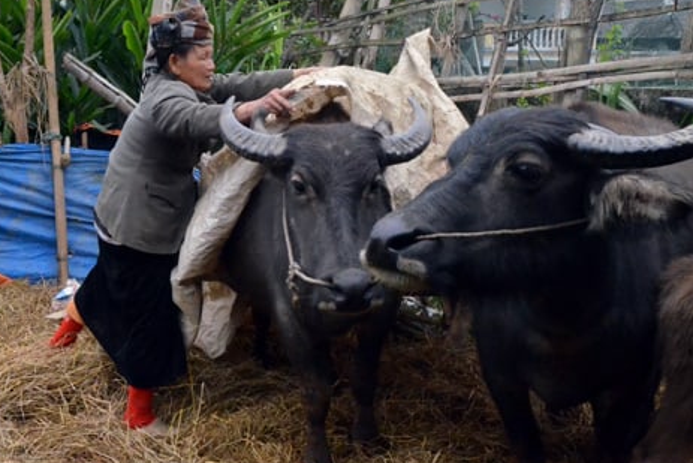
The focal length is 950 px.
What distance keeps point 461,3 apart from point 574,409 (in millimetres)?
4297

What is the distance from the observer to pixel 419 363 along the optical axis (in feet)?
16.2

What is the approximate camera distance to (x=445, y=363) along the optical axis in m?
4.90

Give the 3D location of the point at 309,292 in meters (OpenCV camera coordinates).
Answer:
(-0.14, 0.23, 3.64)

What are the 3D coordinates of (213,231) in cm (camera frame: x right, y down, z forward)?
(-59, 0, 426)

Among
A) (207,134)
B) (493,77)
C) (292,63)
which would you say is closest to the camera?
(207,134)

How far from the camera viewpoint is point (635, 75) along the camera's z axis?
5391 millimetres

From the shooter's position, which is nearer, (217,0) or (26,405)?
(26,405)

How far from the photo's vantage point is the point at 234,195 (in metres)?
4.26

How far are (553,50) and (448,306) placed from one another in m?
8.45

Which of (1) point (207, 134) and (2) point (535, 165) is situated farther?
(1) point (207, 134)

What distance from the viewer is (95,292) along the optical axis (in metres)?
4.74

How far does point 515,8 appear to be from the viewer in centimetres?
736

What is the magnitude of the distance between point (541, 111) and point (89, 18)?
6381 mm

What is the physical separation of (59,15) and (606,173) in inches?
282

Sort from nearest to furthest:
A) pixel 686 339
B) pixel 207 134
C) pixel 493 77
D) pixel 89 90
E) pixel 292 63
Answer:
pixel 686 339, pixel 207 134, pixel 493 77, pixel 89 90, pixel 292 63

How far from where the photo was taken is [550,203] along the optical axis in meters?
2.87

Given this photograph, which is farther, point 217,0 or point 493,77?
point 217,0

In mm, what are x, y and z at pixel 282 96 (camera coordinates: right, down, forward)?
(-270, -569, 4036)

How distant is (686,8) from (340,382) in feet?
9.12

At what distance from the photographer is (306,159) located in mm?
3771

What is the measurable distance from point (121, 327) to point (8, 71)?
4.48 meters

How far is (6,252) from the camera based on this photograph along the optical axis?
702 centimetres
